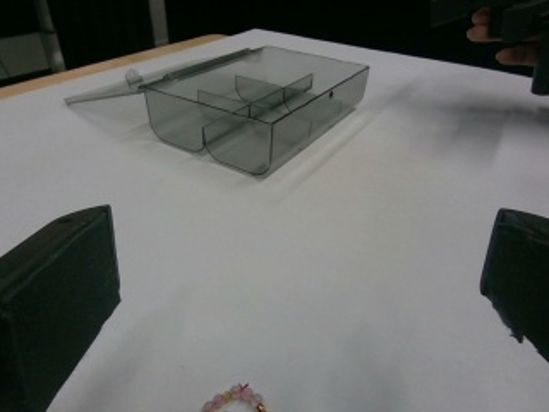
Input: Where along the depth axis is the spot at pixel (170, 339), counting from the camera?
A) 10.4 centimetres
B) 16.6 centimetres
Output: B
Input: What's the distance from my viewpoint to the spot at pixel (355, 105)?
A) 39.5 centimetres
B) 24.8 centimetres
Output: A
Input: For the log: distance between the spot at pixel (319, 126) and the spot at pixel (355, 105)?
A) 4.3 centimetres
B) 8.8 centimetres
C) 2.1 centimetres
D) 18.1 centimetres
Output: B
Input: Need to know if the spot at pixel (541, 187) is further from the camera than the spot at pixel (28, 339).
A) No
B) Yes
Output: B
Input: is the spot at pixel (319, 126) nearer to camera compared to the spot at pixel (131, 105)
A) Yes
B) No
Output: A
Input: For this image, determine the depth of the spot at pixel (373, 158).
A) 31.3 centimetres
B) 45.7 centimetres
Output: A
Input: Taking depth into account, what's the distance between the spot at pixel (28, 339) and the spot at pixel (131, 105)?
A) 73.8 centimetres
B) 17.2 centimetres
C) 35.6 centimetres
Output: C
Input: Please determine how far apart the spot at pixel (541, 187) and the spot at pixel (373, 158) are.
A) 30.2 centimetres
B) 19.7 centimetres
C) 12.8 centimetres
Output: C
